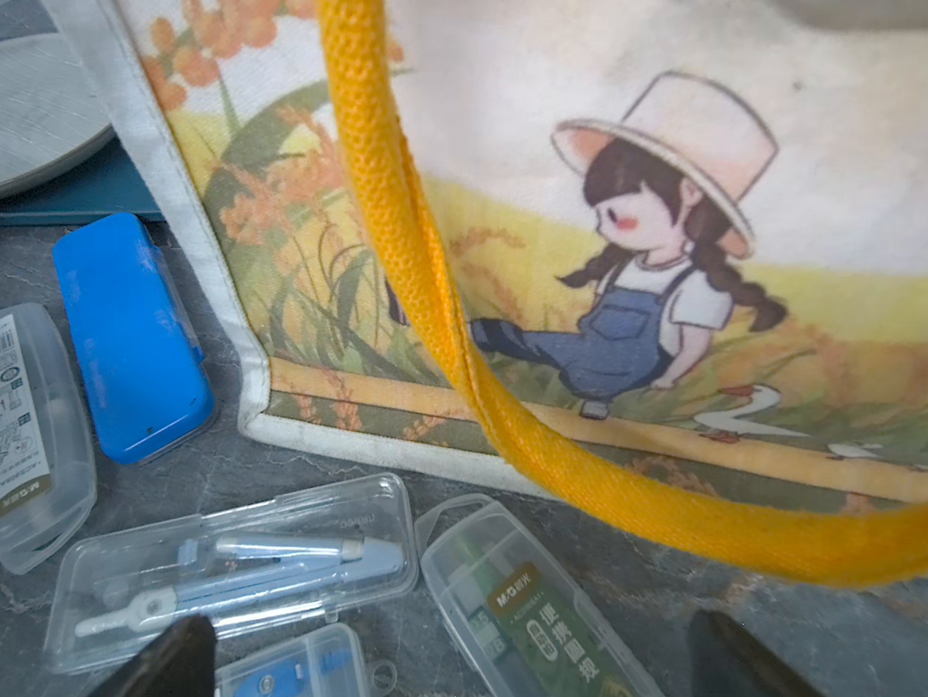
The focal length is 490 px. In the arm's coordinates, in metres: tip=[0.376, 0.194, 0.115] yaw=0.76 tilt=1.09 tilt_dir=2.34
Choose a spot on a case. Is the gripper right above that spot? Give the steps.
Case: pixel (310, 553)
Going straight down, the gripper lands at: (457, 686)
Offset right in the image ≈ -0.058 m
Offset up in the image ≈ 0.040 m
Image right, in the arm's axes = (cos(yaw), sin(yaw)) = (cos(0.76), sin(0.76)) = (0.725, 0.689)
Image up, in the arm's axes = (-sin(yaw), cos(yaw)) = (-0.689, 0.725)
Move = offset right × image right + offset up × image up = -0.058 × (0.725, 0.689) + 0.040 × (-0.689, 0.725) = (-0.070, -0.011) m
Goal = tip + move = (0.376, 0.194) + (-0.070, -0.011) = (0.306, 0.183) m
Distance to move = √((-0.070)² + (-0.011)²) = 0.071 m
Lined up (within 0.02 m)? 0.071 ≥ 0.02, so no
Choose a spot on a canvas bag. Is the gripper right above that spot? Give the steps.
Canvas bag: pixel (902, 100)
Going straight down, the gripper lands at: (457, 686)
Offset right in the image ≈ 0.081 m
Offset up in the image ≈ 0.073 m
Image right, in the arm's axes = (cos(yaw), sin(yaw)) = (cos(0.76), sin(0.76)) = (0.725, 0.689)
Image up, in the arm's axes = (-sin(yaw), cos(yaw)) = (-0.689, 0.725)
Move = offset right × image right + offset up × image up = 0.081 × (0.725, 0.689) + 0.073 × (-0.689, 0.725) = (0.008, 0.109) m
Goal = tip + move = (0.376, 0.194) + (0.008, 0.109) = (0.384, 0.303) m
Distance to move = √(0.008² + 0.109²) = 0.109 m
Lined up (within 0.02 m)? 0.109 ≥ 0.02, so no
